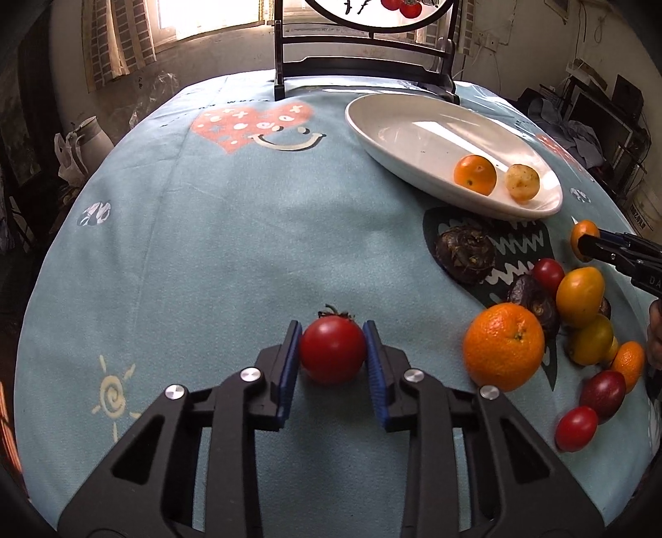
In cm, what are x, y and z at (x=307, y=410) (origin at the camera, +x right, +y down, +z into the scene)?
(-1.1, 6.9, 10.4)

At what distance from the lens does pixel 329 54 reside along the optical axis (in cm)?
79.0

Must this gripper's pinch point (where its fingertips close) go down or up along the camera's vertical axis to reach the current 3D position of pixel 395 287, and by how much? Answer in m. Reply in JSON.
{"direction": "up", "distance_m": 0.020}

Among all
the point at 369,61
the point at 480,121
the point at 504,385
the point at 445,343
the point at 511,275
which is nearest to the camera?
the point at 504,385

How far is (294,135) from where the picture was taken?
24.7 cm

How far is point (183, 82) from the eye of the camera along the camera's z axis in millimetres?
731

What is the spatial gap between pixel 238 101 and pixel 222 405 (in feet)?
1.36

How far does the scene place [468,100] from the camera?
43.1 centimetres

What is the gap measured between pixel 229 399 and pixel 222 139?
257 mm

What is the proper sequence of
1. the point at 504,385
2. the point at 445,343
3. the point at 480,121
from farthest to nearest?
the point at 480,121
the point at 445,343
the point at 504,385

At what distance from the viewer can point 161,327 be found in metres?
0.12

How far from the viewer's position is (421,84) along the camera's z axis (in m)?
0.47

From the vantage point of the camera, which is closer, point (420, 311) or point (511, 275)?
point (420, 311)

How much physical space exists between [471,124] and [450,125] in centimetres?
3.6

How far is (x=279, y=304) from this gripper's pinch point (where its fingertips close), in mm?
30

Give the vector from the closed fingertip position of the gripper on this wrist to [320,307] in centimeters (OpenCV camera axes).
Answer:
(-0.5, -1.0, 0.5)

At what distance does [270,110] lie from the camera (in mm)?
293

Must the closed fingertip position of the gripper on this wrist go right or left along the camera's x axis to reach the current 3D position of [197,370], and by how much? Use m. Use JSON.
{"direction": "left", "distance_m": 0.068}

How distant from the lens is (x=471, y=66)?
2.670ft

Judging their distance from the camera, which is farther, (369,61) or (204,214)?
(369,61)

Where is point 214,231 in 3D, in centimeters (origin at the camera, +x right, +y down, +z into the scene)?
(-8.0, -2.1, 16.0)

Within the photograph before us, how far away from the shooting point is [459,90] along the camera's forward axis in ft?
1.61

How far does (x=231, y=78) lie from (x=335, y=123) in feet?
1.35

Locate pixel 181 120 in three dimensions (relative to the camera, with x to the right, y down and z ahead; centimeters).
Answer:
(-21.1, -19.9, 27.0)

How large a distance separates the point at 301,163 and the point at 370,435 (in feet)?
0.69

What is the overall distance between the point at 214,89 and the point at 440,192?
0.51 metres
